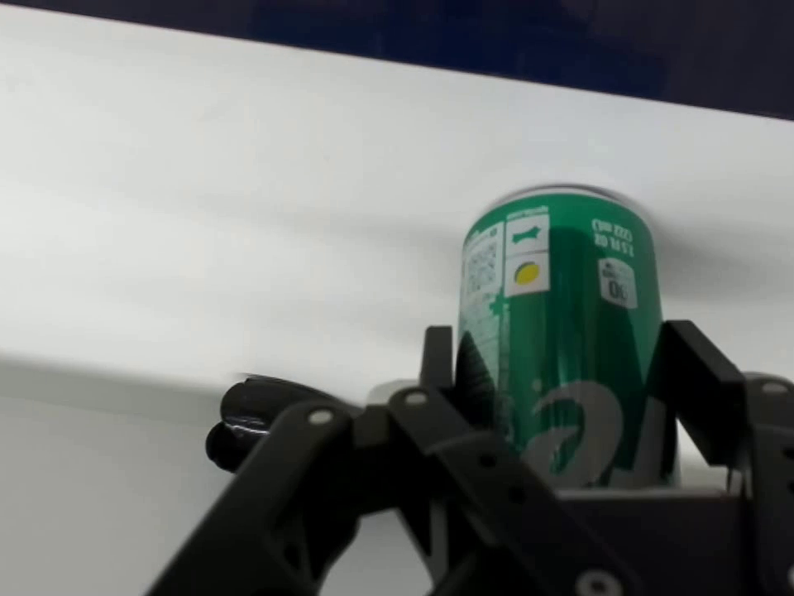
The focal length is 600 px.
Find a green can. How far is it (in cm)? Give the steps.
Pixel: (562, 315)
Opposite edges: (458, 349), (658, 330)
Size in the image = √((658 − 458)² + (349 − 330)²) = 201 px
Physical size ≈ 5.1 cm
Distance from the camera = focal length × physical size ÷ size in the image = 600 × 5.1 ÷ 201 = 15.2 cm
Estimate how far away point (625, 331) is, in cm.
14.6
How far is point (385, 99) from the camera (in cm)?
15.5
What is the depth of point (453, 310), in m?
0.239
